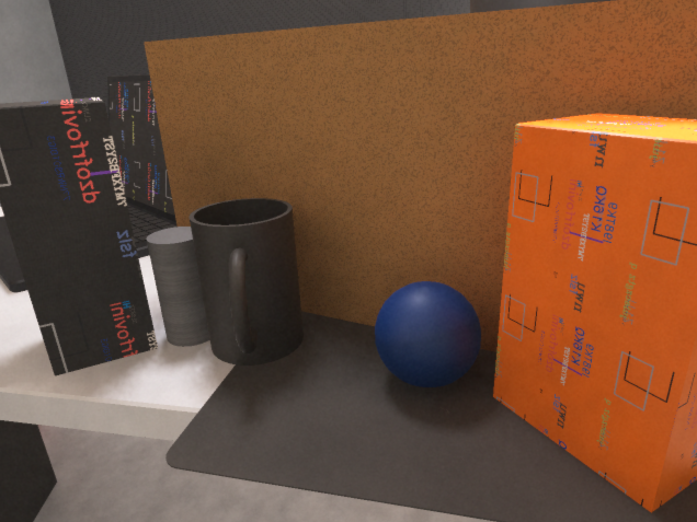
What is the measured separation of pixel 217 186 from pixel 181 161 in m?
0.042

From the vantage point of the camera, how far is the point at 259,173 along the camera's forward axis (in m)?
0.389

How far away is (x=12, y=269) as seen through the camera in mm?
510

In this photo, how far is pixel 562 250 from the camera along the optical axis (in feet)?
0.762

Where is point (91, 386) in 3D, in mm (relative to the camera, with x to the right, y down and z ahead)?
(-175, 86, 332)

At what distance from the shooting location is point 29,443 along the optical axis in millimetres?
1309

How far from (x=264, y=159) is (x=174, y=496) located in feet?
4.269

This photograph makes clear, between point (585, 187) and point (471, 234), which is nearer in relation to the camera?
point (585, 187)

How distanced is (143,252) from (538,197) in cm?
46.0

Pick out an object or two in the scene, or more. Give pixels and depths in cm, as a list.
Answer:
- cylinder (179, 286): 35.7 cm
- box (72, 231): 32.1 cm
- ball (427, 334): 27.9 cm
- mug (262, 279): 32.5 cm

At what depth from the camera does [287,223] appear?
1.086 ft

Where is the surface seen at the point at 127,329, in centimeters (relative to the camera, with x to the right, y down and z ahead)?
(-16.2, 5.1, 35.9)

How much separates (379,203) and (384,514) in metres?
1.173

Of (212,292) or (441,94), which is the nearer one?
(441,94)

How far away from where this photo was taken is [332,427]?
0.929ft

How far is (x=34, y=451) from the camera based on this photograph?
133.1 centimetres

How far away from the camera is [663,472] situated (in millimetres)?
213

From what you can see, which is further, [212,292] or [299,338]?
[299,338]
